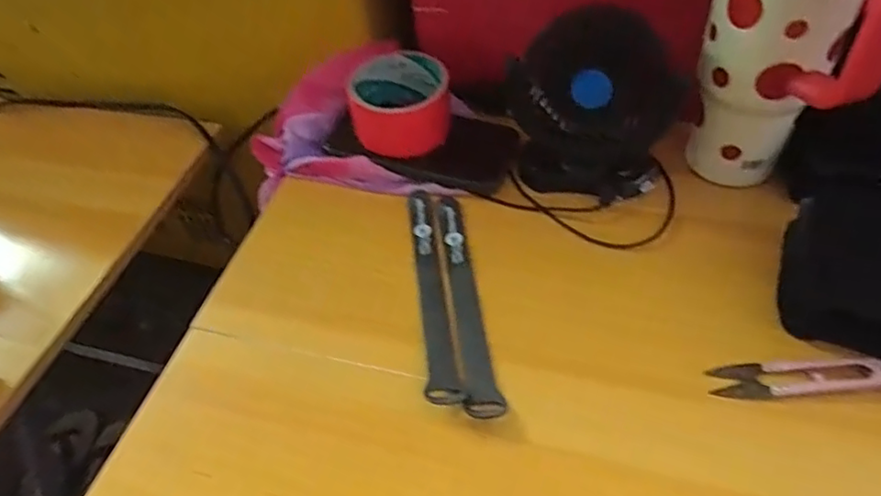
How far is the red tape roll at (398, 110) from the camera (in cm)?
51.9
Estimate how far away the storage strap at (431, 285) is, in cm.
44.0
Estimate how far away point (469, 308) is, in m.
0.431
